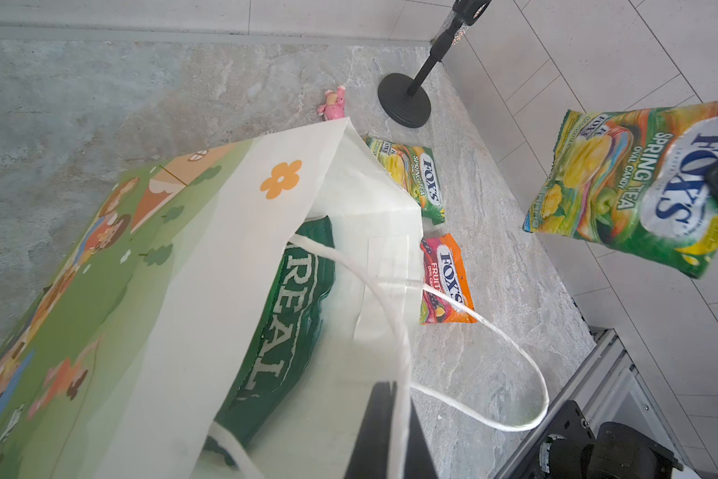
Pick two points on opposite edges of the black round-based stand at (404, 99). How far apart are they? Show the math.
Real size ≈ 11.7 cm
Endpoints: (382, 80), (427, 120)
Apparent size = √((427 - 382)² + (120 - 80)²) = 60 px
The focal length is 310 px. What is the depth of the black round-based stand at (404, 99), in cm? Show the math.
Distance = focal length × real size / apparent size = 310 × 11.7 / 60 = 60.5 cm
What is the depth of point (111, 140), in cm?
36.1
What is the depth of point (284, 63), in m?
0.52
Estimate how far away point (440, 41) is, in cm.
51.2
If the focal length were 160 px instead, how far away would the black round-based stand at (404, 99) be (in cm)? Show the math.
Distance = focal length × real size / apparent size = 160 × 11.7 / 60 = 31.2 cm
